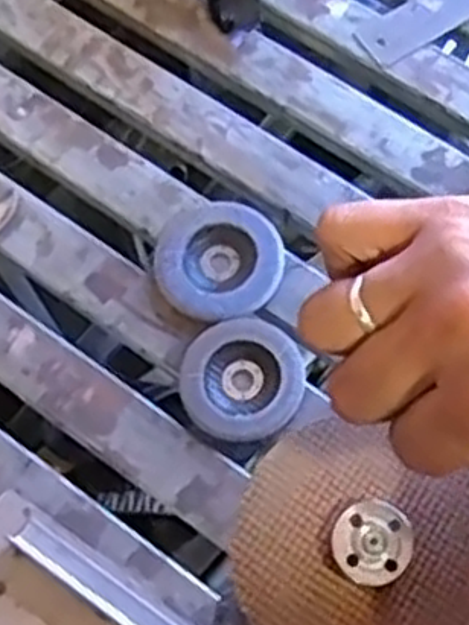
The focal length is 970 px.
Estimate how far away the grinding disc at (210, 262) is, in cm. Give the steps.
Opposite edges: (152, 262), (285, 262)
Actual span ≈ 10.1 cm
Apparent span = 285 − 152 = 133 px
Distance = focal length × actual span / apparent span = 970 × 10.1 / 133 = 73.7 cm
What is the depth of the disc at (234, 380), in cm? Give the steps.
Opposite edges: (177, 381), (306, 382)
Actual span ≈ 9.3 cm
Apparent span = √((306 − 177)² + (382 − 381)²) = 129 px
Distance = focal length × actual span / apparent span = 970 × 9.3 / 129 = 69.9 cm
